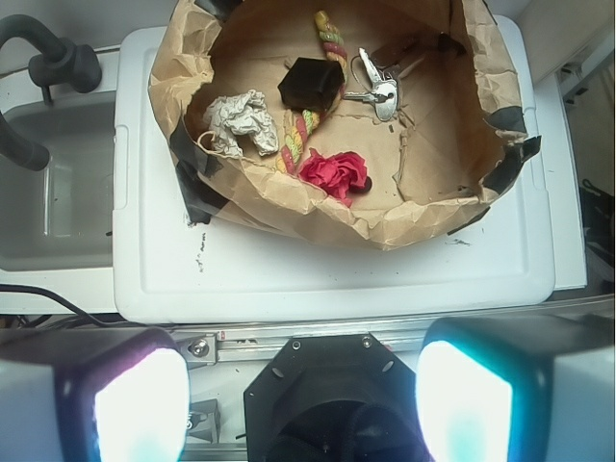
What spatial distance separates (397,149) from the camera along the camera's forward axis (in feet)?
0.960

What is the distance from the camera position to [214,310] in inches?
11.24

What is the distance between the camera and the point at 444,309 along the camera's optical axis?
279 millimetres

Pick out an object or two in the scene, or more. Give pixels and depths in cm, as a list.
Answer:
- white board [319,279]: 28.5 cm

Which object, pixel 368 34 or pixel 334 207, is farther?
pixel 368 34

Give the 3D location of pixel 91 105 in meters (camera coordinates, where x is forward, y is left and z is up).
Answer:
(0.317, 0.210, 0.136)

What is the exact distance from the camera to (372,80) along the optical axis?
29.5 centimetres

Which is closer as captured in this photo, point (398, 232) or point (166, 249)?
point (398, 232)

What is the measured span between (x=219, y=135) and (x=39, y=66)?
215 millimetres

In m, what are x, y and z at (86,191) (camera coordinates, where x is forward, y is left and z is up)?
(0.311, 0.209, 0.045)

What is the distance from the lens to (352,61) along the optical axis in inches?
11.81

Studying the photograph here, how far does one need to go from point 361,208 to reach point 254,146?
111mm

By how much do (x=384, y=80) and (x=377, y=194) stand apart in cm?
11.0

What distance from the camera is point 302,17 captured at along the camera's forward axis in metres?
0.288

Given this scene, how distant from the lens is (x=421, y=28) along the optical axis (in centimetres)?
27.7

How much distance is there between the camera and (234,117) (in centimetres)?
26.4

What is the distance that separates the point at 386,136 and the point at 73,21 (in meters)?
0.334

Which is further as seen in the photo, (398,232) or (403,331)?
(403,331)
